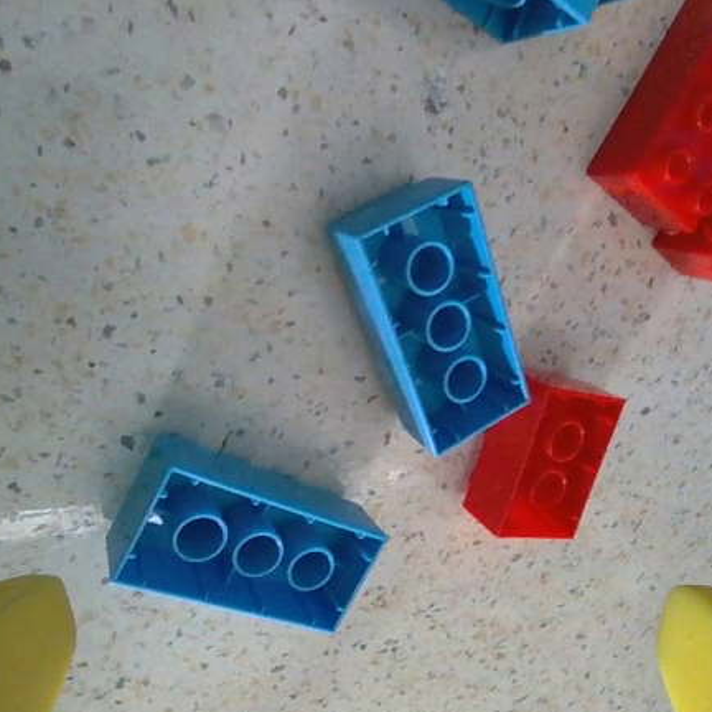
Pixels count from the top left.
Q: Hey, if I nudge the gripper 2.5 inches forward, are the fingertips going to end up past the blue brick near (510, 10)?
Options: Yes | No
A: No
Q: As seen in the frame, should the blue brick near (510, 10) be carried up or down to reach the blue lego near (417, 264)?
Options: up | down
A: down
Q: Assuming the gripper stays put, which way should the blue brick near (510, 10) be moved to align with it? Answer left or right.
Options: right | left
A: left
